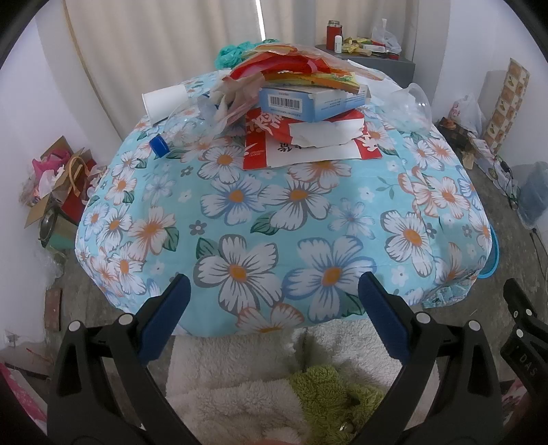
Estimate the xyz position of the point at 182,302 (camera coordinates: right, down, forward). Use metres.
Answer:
(-0.048, 0.044, 0.095)

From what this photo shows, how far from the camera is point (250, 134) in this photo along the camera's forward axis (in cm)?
27.5

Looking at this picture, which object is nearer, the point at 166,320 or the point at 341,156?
the point at 166,320

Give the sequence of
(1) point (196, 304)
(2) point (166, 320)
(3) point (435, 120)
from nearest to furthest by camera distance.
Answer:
(2) point (166, 320), (1) point (196, 304), (3) point (435, 120)

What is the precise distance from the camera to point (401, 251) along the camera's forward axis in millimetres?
170

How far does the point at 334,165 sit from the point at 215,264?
165 mm

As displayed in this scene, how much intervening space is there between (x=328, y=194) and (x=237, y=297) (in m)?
0.13

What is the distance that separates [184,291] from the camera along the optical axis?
3.89 inches

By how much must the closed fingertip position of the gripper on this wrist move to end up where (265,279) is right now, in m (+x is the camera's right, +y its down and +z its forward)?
(-0.007, 0.015, 0.036)

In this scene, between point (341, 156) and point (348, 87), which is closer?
point (348, 87)

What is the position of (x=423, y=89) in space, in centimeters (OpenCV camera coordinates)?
(97.3, -84.3, 92.6)

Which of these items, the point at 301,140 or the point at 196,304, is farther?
the point at 301,140

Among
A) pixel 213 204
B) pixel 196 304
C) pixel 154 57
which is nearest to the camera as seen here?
pixel 196 304

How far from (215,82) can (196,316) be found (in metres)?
0.51

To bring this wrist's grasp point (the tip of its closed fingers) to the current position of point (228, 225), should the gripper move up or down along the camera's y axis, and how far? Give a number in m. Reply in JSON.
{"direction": "up", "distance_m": 0.028}

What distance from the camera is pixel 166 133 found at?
1.020 ft

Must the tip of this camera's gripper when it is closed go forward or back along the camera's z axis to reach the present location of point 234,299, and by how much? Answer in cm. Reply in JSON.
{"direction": "forward", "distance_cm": 3.0}

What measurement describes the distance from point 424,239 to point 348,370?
16.2 centimetres

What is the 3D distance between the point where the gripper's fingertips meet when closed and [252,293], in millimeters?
44

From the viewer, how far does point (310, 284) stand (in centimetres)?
16.2

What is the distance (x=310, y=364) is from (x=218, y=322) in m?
0.14

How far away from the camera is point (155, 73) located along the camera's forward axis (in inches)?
34.70

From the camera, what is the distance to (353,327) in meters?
0.21

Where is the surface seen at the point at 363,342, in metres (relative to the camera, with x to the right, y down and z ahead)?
(0.101, 0.140, 0.193)

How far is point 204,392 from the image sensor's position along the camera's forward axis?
0.14 metres

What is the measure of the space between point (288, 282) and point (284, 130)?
167 mm

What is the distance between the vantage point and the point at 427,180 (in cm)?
21.4
